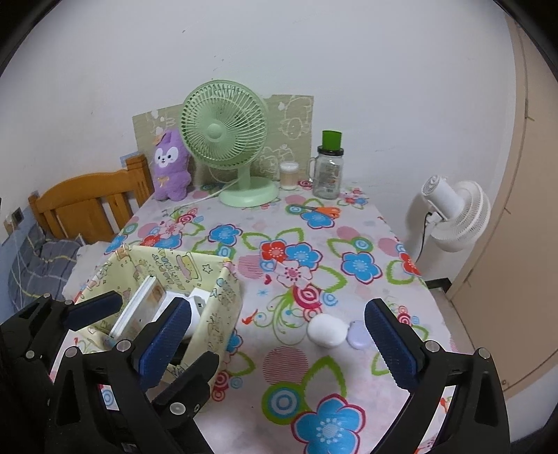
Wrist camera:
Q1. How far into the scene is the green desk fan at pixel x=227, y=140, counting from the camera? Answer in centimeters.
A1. Approximately 41.2 centimeters

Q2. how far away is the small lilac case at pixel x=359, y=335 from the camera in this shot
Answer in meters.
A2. Approximately 0.258 meters

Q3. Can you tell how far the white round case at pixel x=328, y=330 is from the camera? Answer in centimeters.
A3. Approximately 26.3 centimeters

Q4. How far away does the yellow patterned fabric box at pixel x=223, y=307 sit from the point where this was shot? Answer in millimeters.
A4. Approximately 234 millimeters

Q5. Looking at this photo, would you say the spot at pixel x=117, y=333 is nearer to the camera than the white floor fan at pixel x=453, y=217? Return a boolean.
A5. True

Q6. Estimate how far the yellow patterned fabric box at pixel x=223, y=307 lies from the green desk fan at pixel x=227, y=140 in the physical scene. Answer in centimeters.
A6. Approximately 34.2 centimeters

